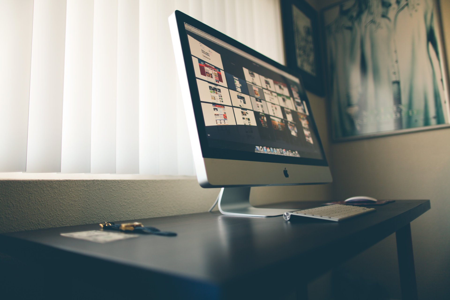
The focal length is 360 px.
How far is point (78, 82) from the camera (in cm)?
88.5
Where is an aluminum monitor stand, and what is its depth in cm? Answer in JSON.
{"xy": [243, 204], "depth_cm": 101.2}
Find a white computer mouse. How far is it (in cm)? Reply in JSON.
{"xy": [360, 200], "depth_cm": 111.2}
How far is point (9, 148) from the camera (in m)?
0.761
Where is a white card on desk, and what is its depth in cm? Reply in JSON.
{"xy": [99, 235], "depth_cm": 60.4}
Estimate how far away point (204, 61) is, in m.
0.855
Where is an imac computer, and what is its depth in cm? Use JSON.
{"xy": [244, 118], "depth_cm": 90.2}
